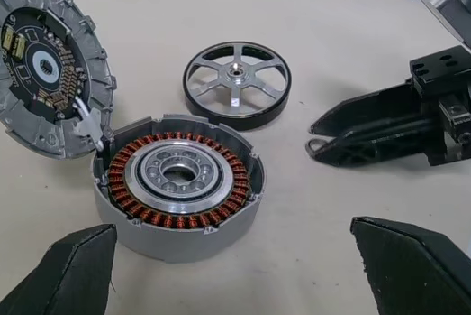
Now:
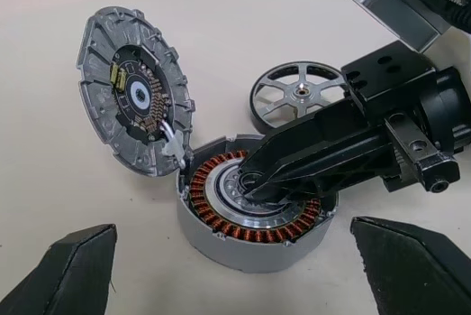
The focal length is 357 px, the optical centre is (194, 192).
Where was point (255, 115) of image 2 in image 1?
[187, 95]
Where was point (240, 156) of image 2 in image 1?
[168, 138]
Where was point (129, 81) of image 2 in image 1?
[30, 50]
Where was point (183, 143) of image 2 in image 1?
[101, 122]
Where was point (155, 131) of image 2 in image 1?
[66, 108]
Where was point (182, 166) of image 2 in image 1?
[99, 148]
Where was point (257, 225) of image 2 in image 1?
[179, 210]
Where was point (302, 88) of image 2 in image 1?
[236, 68]
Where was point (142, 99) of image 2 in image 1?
[49, 72]
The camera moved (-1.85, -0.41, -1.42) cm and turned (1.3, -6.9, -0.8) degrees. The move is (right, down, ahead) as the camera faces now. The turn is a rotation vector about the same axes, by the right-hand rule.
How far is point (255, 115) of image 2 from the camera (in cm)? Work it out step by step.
In image 1: (187, 95)
Lens distortion: small
Without the rotation = (187, 95) rotated by (-1.3, 6.9, 0.8) degrees = (231, 103)
Parallax in x = 231 - 255 = -24 px
Pixels from centre = 231 - 194 = 37 px
Depth = (focal length · move right - pixels from centre · move ahead) / parallax = (357 · (-1.85) - 37 · (-1.42)) / (-24) = (-660.45 - (-52.54)) / (-24) = -607.91 / (-24) = 25.3 cm
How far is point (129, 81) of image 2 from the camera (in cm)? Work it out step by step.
In image 1: (30, 50)
Lens distortion: small
Without the rotation = (30, 50) rotated by (-1.3, 6.9, 0.8) degrees = (82, 64)
Parallax in x = 82 - 129 = -47 px
Pixels from centre = 82 - 194 = -112 px
Depth = (focal length · move right - pixels from centre · move ahead) / parallax = (357 · (-1.85) - (-112) · (-1.42)) / (-47) = (-660.45 - 159.04) / (-47) = -819.49 / (-47) = 17.4 cm
